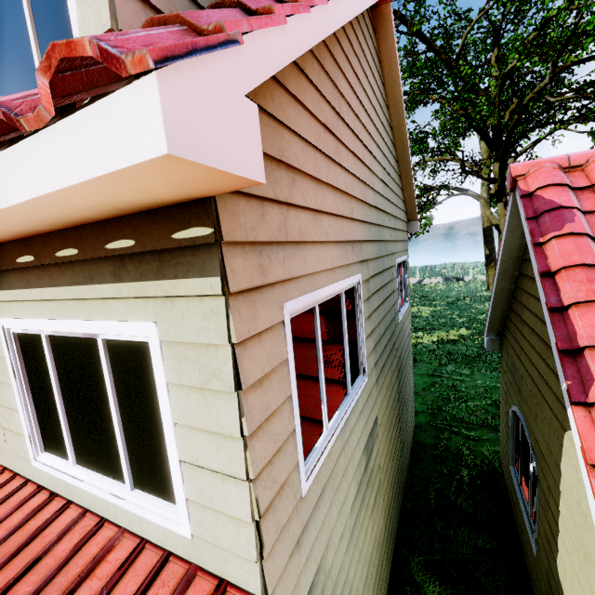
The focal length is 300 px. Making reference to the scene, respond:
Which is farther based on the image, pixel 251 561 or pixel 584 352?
pixel 584 352

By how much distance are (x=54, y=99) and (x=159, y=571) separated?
255 centimetres

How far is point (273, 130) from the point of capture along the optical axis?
6.02ft

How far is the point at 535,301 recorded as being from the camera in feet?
13.9

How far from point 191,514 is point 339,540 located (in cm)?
173

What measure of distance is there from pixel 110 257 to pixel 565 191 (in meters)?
4.49

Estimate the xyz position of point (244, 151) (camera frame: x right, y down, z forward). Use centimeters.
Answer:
(-19, -54, 110)

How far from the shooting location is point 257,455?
1618 millimetres

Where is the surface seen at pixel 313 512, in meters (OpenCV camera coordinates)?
(0.13, 1.66, 2.29)

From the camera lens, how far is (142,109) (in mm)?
804

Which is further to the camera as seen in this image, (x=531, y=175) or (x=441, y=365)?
(x=441, y=365)

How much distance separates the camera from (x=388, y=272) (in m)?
5.46

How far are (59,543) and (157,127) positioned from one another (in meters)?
2.99

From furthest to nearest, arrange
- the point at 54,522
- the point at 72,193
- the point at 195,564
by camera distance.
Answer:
the point at 54,522
the point at 195,564
the point at 72,193

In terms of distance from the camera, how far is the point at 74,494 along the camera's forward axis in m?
2.49

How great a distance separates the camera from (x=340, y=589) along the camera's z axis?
2.78m

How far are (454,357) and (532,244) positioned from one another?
518 inches

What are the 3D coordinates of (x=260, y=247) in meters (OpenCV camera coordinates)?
(-0.21, -0.28, 1.70)

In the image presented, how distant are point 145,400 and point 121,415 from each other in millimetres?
329

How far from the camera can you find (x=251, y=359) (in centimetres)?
159

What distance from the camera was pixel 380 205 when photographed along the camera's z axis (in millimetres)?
4848

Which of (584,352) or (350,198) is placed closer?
(584,352)

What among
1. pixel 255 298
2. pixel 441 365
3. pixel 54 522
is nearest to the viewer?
pixel 255 298
